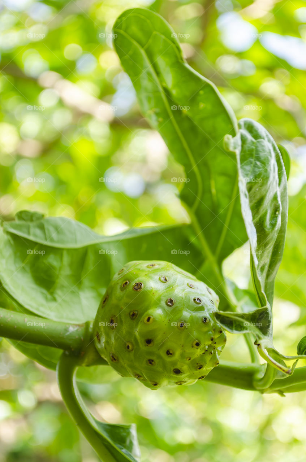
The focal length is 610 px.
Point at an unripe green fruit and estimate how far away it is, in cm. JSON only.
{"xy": [159, 325], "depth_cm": 21.4}
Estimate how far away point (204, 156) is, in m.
0.266
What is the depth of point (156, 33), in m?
0.253
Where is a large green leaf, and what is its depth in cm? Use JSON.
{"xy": [185, 125], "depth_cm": 26.6}
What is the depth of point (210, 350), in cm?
21.8
